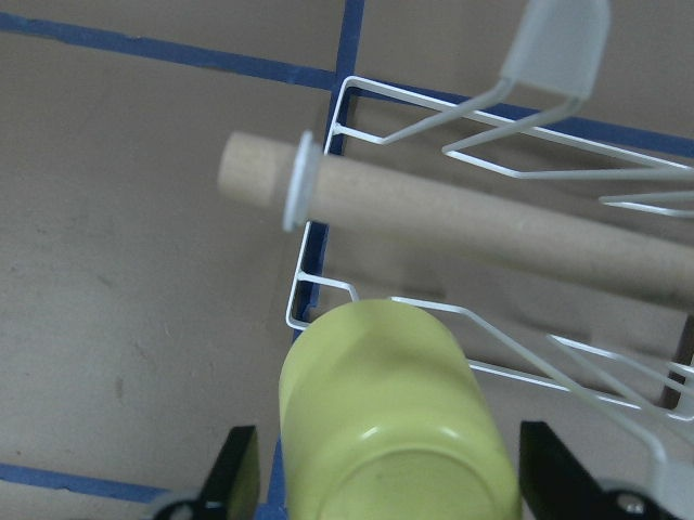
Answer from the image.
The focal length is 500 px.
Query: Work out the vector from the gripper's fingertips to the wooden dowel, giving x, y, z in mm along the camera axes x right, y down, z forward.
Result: (15, -64, -63)
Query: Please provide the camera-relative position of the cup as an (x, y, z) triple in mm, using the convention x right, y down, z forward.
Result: (10, 34, 122)
